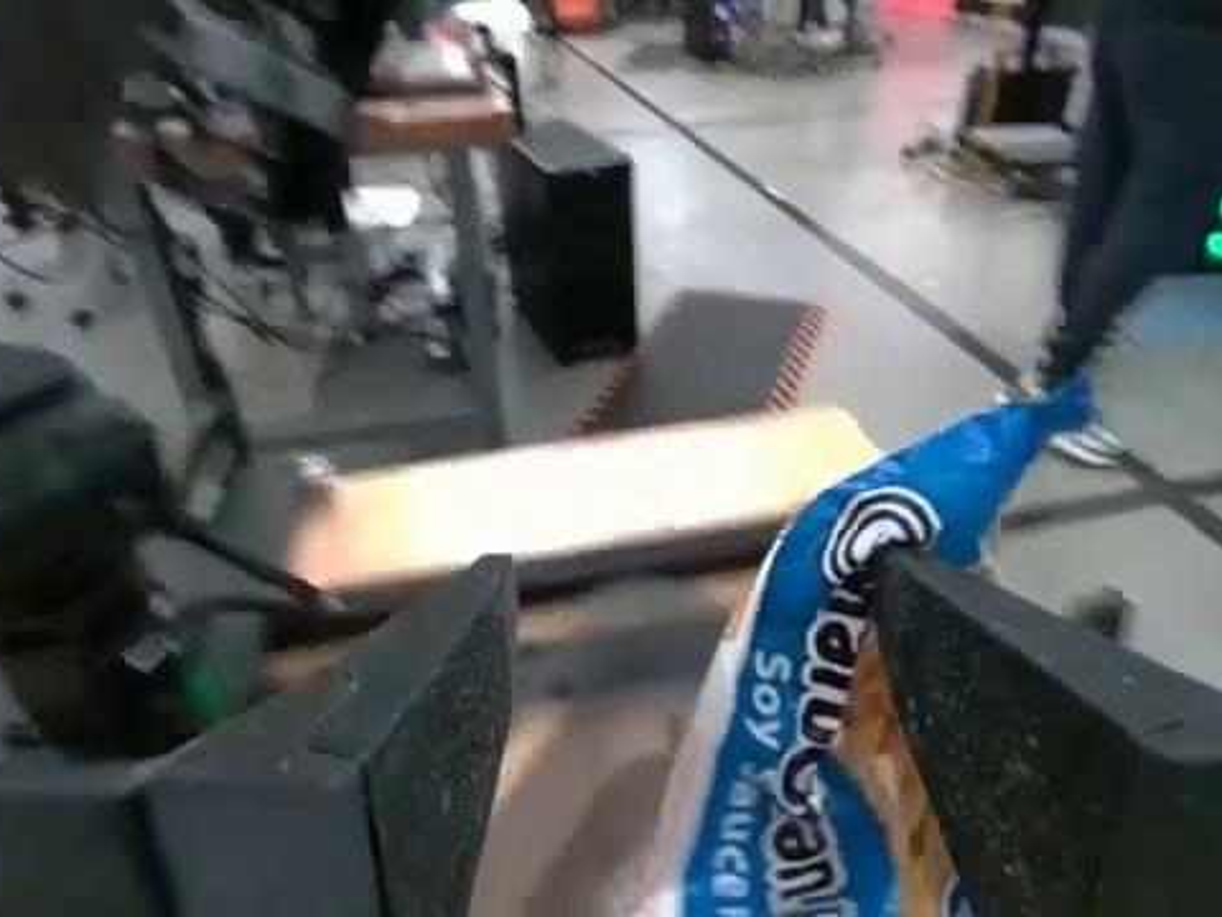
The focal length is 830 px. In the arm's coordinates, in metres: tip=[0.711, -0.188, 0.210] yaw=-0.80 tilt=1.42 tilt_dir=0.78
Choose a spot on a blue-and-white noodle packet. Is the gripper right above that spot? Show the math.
Blue-and-white noodle packet: at (770, 841)
Going straight down, the gripper lands at: (689, 791)
Error right in the image ≈ 0.012 m
Error up in the image ≈ -0.003 m
Image right, in the arm's axes = (cos(yaw), sin(yaw)) = (cos(-0.80), sin(-0.80)) = (0.697, -0.717)
Image up, in the arm's axes = (-sin(yaw), cos(yaw)) = (0.717, 0.697)
Move = error right · image right + error up · image up = 0.012 · (0.697, -0.717) + (-0.003) · (0.717, 0.697) = (0.006, -0.011) m
Goal = tip + move = (0.711, -0.188) + (0.006, -0.011) = (0.717, -0.199) m
Distance to move = √(0.006² + (-0.011)²) = 0.013 m
Lined up (within 0.02 m)? 0.013 < 0.02, so yes
